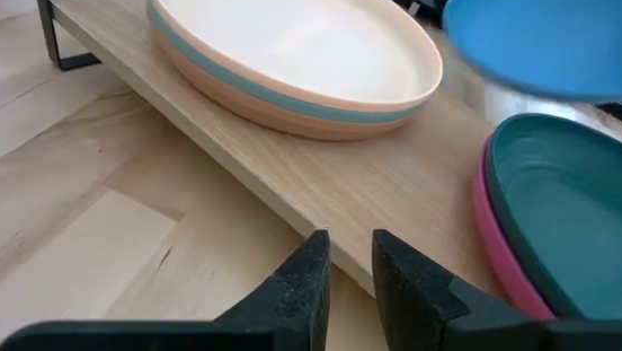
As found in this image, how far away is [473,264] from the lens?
17.8 centimetres

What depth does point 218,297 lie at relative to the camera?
6.85 inches

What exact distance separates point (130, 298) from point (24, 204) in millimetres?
69

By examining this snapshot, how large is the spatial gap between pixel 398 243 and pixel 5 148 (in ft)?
0.671

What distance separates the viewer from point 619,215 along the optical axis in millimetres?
230

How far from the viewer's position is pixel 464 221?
19.7 centimetres

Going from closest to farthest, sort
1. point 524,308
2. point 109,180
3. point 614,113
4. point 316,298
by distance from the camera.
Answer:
point 316,298
point 524,308
point 109,180
point 614,113

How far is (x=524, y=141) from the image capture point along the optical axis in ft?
0.773

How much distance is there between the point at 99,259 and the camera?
6.63 inches

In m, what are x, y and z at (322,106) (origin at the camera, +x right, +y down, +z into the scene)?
(0.006, -0.034, 0.183)

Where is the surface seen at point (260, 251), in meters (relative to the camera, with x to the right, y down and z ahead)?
(-0.027, 0.041, 0.197)

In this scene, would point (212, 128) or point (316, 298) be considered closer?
point (316, 298)

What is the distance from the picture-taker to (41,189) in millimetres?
181

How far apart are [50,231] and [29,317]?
3.9 cm

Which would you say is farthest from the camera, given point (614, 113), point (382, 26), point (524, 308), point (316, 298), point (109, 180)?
point (614, 113)

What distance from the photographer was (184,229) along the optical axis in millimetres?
191

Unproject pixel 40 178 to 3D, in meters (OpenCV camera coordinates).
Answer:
(-0.135, 0.002, 0.184)

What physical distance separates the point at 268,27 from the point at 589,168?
23.5 centimetres

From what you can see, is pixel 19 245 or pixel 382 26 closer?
pixel 19 245

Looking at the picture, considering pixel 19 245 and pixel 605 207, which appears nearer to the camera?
pixel 19 245

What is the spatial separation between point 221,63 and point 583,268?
0.725 feet

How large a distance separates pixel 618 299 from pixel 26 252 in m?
0.291

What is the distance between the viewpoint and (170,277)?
174 millimetres
